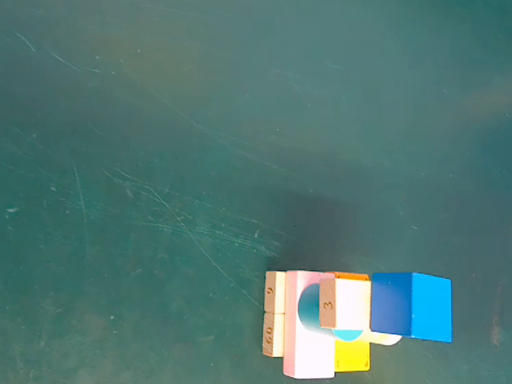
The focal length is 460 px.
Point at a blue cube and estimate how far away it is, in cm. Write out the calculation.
Position in the image: (411, 305)
Edges: (371, 306), (452, 307)
Size in the image = √((452 - 371)² + (307 - 306)²) = 81 px
Real size ≈ 4.1 cm
Depth = focal length × real size / size in the image = 460 × 4.1 / 81 = 23.3 cm
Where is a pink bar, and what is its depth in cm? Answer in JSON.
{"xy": [309, 350], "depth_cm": 28.0}
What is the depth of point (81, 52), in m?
0.281
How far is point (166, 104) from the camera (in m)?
0.300
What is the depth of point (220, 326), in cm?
29.0
